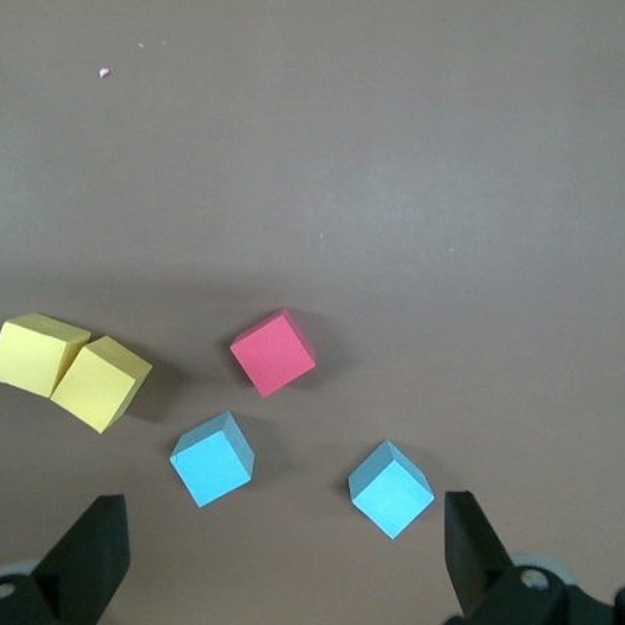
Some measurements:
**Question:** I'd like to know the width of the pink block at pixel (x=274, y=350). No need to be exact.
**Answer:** 7 centimeters

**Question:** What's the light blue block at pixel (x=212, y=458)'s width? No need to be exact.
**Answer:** 7 centimeters

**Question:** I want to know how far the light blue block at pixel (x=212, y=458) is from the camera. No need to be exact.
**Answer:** 52 centimeters

